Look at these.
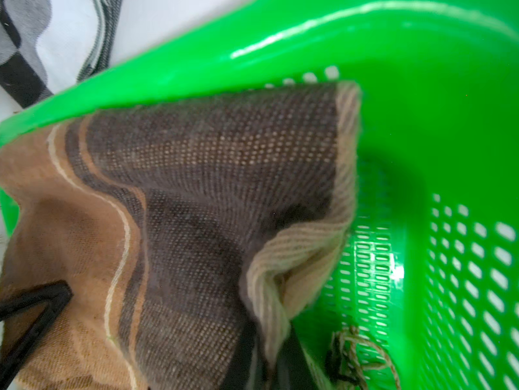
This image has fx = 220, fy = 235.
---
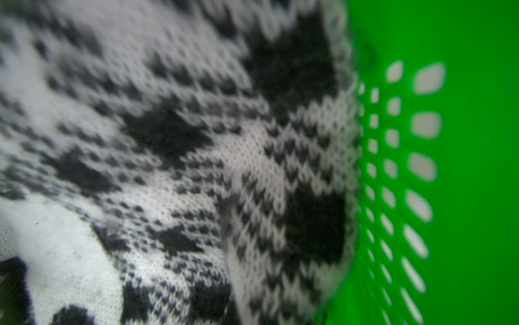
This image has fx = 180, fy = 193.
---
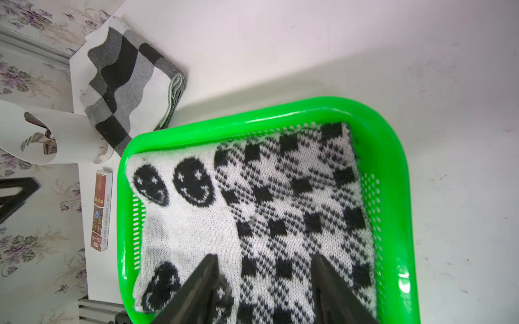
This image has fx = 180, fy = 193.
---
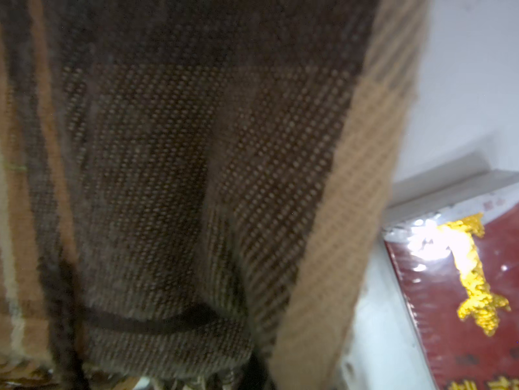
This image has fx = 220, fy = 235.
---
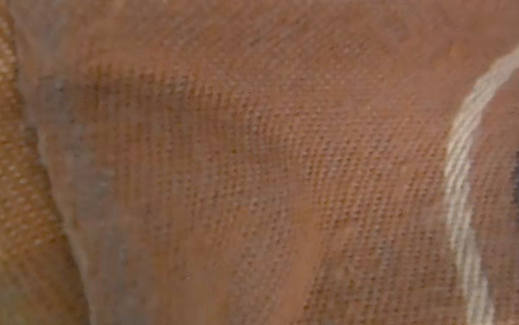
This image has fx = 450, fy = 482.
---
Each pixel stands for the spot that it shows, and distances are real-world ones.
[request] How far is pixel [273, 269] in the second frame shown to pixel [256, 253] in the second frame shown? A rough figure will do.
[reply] 12 mm.
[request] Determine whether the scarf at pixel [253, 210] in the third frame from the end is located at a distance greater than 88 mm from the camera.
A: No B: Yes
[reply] B
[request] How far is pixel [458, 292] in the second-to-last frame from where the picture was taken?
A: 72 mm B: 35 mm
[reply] A
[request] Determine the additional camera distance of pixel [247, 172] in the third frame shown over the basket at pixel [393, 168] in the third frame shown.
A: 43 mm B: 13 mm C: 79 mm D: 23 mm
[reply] A
